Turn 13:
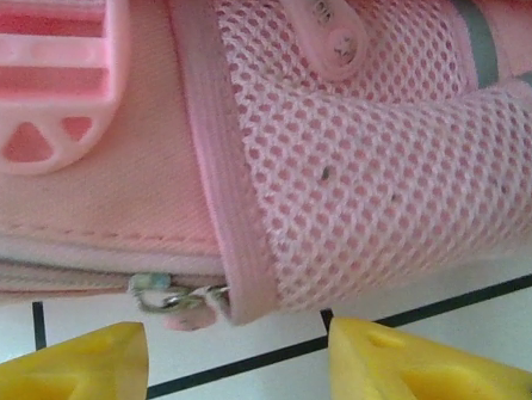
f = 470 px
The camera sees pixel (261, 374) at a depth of 16 centimetres.
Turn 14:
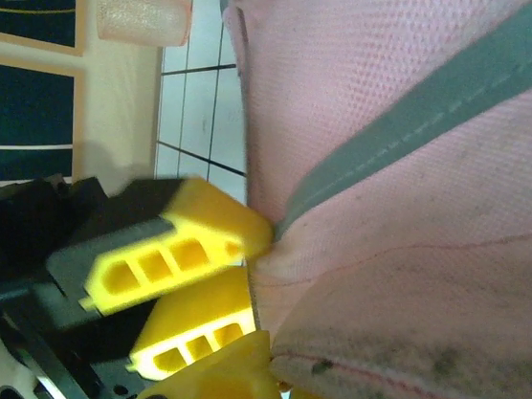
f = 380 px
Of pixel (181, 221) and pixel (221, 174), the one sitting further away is pixel (221, 174).
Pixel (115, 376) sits 14 centimetres from the camera.
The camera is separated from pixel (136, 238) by 12 centimetres.
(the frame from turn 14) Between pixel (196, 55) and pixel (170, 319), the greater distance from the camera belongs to pixel (196, 55).
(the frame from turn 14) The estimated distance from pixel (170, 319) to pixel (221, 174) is 26 centimetres.
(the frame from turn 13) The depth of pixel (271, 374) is 16 centimetres.
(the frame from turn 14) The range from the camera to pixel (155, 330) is 14 centimetres.
